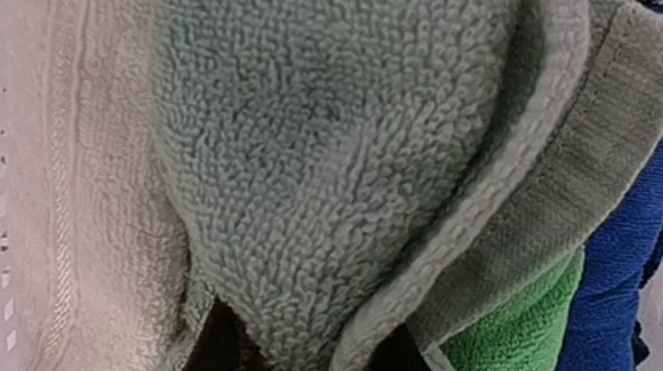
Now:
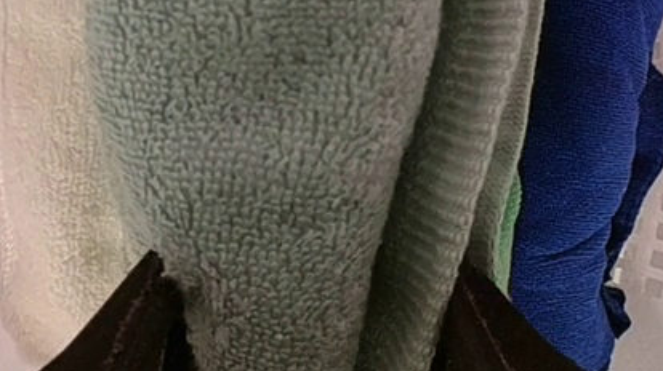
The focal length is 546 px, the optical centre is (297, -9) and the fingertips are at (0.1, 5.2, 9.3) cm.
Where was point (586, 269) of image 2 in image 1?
[627, 306]
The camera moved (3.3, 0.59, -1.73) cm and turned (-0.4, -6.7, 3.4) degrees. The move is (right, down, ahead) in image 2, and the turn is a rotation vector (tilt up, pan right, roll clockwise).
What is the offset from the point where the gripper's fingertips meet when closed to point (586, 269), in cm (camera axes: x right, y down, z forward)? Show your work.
Match in image 1: (627, 306)
Lens distortion: too large to triangulate
Depth ≈ 12.7 cm
Right of the camera ≈ 8.3 cm
Down from the camera ≈ 7.9 cm
Offset = (right, down, depth) - fingertips = (8.3, 7.9, 12.7) - (0.1, 5.2, 9.3) = (8.2, 2.7, 3.4) cm
If I closed now, would that point be between the fingertips? no
